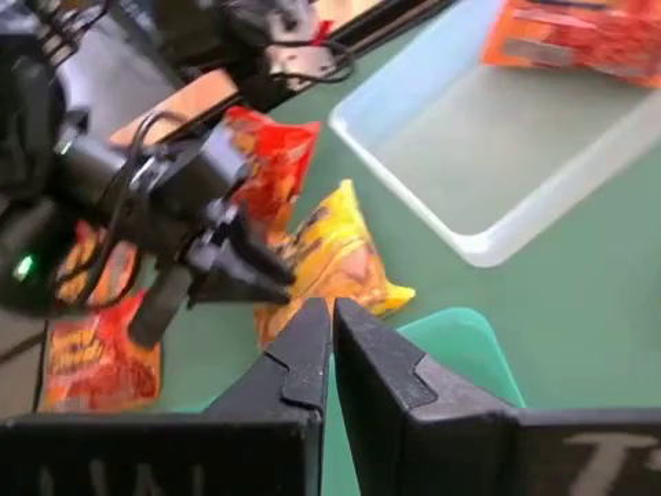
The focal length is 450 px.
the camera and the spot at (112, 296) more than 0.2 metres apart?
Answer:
Yes.
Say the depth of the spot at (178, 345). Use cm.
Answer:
Around 44.0 centimetres.
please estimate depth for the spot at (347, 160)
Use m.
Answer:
Somewhere near 0.463 metres.
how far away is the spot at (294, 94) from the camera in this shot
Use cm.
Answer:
53.2 centimetres, roughly.
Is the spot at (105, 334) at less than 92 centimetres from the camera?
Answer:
Yes.
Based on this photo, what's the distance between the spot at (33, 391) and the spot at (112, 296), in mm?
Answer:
My estimate is 151 millimetres.
